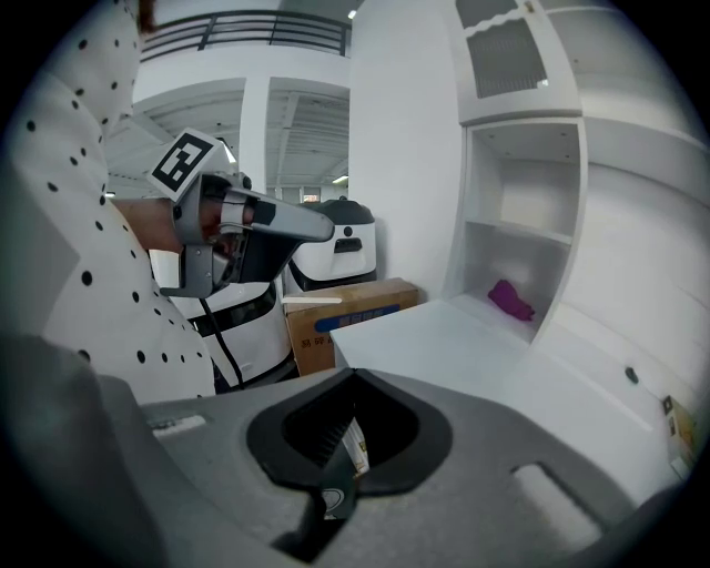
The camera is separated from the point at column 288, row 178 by 416 cm.
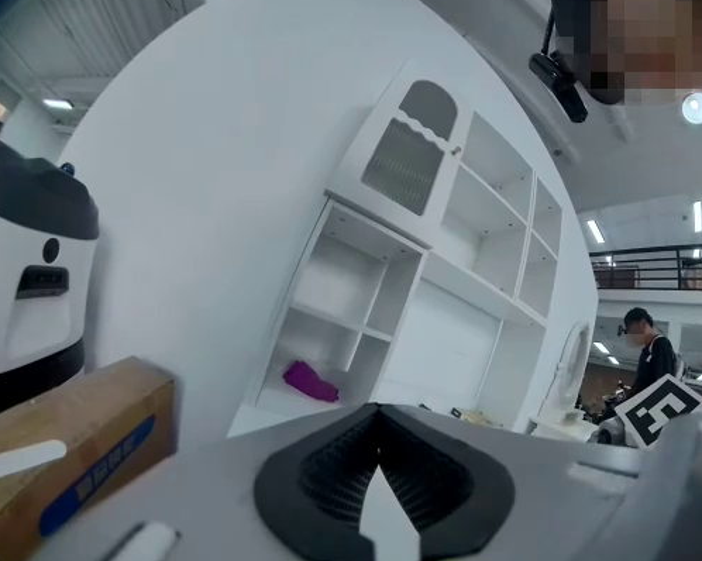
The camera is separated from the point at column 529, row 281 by 82 cm.
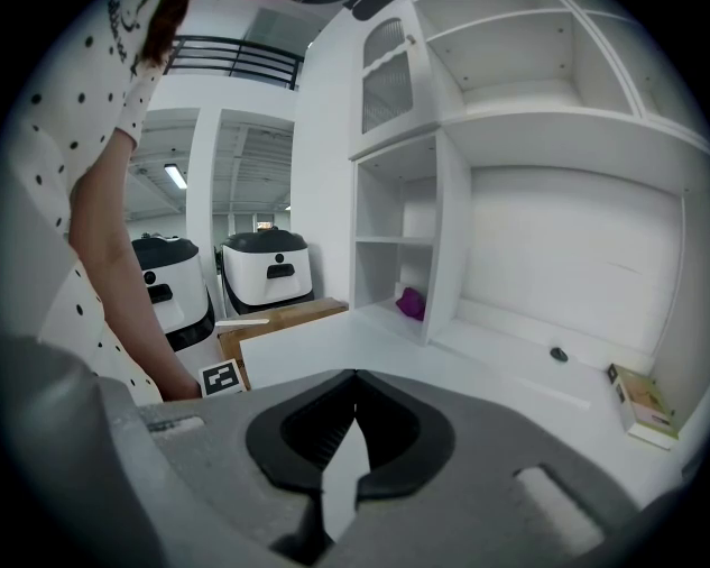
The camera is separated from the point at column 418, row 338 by 41 cm.
